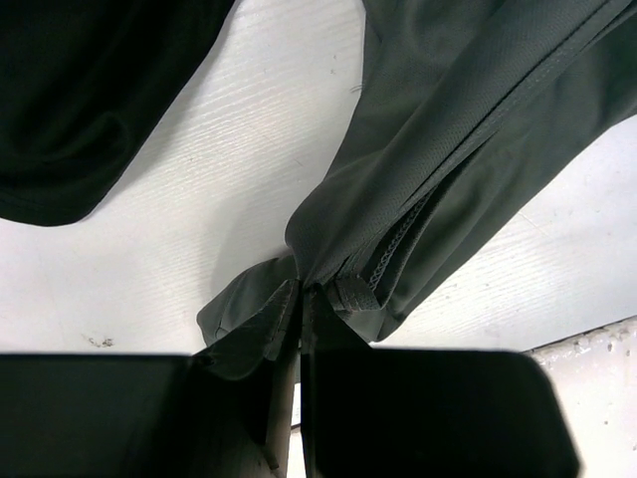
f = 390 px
Q: How far into the scene is the spot at [402, 57], counting from the camera? (Unit: cm)
A: 21.6 centimetres
Q: Could you work out the distance between the spot at [458, 255] and the spot at [120, 264]? (Unit: cm)
A: 23.5 centimetres
Q: What's the as-the-crow-flies distance from the spot at [79, 360] to the spot at [308, 268]? (Unit: cm)
A: 11.7 centimetres
Q: the spot at [141, 120] further from lens than the spot at [308, 268]
A: yes
Q: Would you say the spot at [543, 139] sits under 60 centimetres away from the camera?
A: yes
Q: quick check: the spot at [458, 255] or the spot at [79, 360] closer to cam?
A: the spot at [79, 360]
